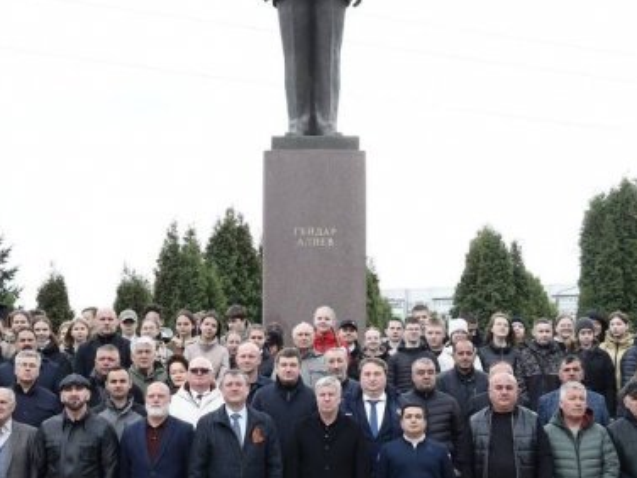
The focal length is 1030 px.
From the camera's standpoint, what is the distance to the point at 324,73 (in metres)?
10.8

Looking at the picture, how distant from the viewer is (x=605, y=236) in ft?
81.4

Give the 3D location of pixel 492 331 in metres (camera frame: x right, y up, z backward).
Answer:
(1.52, -0.81, -9.03)

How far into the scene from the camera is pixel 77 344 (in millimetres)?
9437

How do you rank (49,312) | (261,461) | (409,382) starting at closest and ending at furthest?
(261,461)
(409,382)
(49,312)

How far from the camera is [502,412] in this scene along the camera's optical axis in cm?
692

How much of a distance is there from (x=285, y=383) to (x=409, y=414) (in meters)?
0.96

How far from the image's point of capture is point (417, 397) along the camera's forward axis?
733cm

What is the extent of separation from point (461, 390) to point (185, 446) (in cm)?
236

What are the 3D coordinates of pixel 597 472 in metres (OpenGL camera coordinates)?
(1.85, -1.55, -6.84)

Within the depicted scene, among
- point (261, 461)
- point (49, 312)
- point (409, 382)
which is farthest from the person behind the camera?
point (49, 312)

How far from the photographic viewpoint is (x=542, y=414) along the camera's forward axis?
772cm

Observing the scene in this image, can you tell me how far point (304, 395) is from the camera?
7.24 meters

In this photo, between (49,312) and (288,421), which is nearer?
(288,421)

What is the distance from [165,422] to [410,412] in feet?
5.41

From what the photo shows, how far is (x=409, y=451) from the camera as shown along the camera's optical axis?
6.77m

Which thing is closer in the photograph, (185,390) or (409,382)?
(185,390)

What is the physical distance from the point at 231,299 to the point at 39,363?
17508mm

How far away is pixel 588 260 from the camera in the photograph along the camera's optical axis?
25.1m

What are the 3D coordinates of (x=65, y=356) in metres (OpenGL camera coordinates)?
(-2.29, -1.07, -9.25)

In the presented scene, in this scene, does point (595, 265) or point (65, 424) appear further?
point (595, 265)

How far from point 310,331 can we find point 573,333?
8.41ft

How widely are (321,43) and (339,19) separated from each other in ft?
1.10
